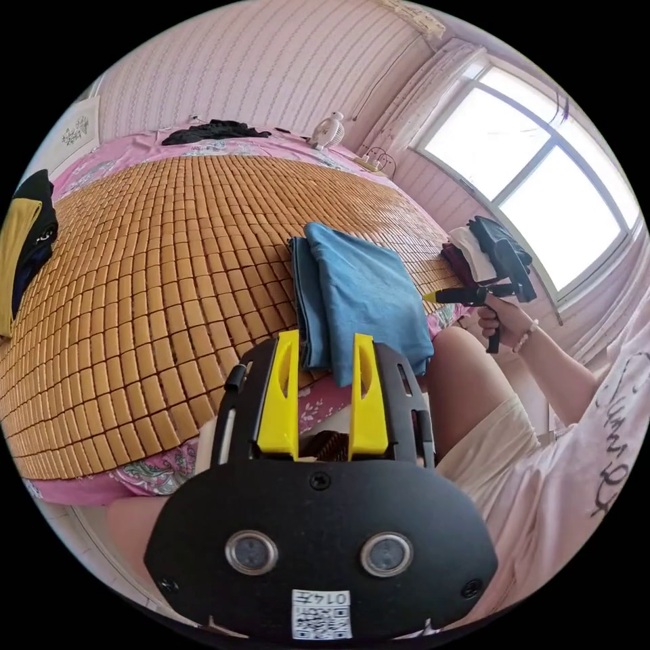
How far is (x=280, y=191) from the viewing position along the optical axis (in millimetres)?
497

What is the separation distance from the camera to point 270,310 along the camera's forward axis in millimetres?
286

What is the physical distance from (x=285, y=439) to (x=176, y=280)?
304 millimetres

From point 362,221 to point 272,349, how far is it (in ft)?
2.126

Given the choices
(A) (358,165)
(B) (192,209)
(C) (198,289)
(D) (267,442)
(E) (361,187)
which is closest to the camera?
(D) (267,442)

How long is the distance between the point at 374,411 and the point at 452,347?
0.457 metres

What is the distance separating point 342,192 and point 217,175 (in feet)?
1.618

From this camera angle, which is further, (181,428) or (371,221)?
(371,221)

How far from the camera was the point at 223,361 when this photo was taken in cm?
22.2

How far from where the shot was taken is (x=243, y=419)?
0.219ft

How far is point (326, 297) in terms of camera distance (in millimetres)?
280

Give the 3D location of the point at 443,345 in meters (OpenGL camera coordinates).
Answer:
(0.302, -0.037, -0.446)

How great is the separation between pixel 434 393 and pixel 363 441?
43.8 cm

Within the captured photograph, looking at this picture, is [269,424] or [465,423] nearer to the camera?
[269,424]

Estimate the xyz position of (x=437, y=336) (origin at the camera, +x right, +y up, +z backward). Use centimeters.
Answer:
(31.0, -1.4, -49.4)

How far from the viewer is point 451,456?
0.250 meters

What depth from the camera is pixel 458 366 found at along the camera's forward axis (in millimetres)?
377

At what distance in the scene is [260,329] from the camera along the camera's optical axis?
0.869ft

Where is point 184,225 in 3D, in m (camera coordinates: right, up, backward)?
(-0.296, 0.217, -0.292)

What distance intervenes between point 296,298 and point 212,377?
0.164 meters

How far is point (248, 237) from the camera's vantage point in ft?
1.121

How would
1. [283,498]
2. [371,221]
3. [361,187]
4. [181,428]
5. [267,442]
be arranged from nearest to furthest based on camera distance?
1. [283,498]
2. [267,442]
3. [181,428]
4. [371,221]
5. [361,187]

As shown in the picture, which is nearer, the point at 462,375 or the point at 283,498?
the point at 283,498
